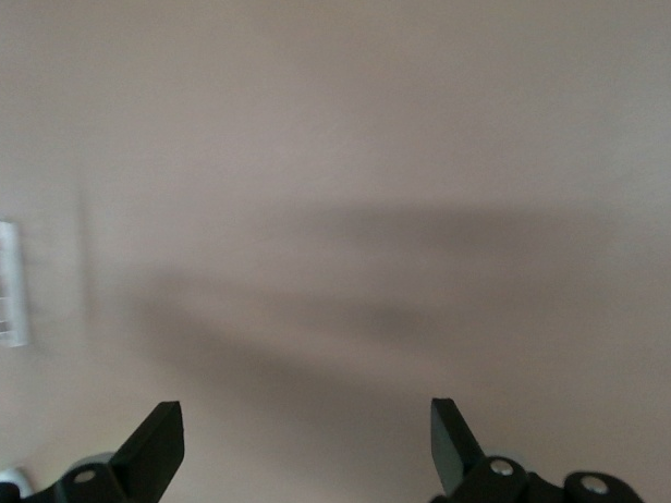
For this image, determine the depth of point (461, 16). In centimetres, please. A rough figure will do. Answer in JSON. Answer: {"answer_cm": 31}
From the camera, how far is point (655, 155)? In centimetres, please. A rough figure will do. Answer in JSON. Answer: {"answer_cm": 26}
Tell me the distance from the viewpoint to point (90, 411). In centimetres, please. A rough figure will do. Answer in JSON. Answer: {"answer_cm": 67}
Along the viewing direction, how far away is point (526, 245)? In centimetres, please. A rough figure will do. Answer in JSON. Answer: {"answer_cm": 31}
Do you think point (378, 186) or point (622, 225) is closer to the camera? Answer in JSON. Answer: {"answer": "point (622, 225)"}
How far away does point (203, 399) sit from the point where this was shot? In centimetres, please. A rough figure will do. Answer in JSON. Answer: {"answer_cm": 52}
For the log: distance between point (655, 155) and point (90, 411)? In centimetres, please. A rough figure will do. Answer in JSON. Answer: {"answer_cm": 78}
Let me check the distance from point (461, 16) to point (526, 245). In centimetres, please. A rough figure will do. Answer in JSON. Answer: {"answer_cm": 18}
